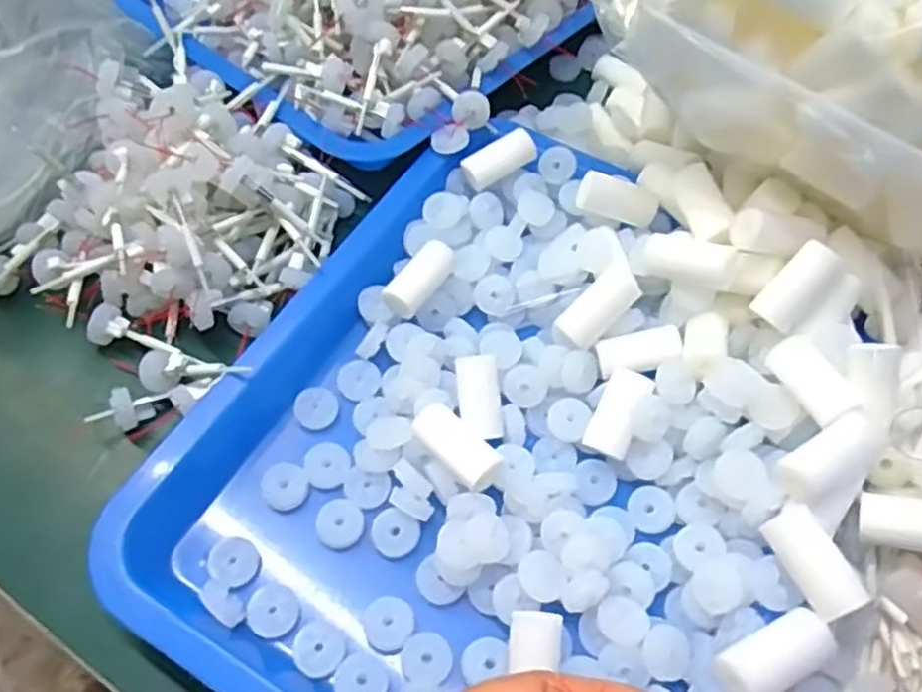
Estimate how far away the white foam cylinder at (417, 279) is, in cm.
37.7
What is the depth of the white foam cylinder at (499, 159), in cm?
41.3
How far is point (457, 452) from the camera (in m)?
0.314
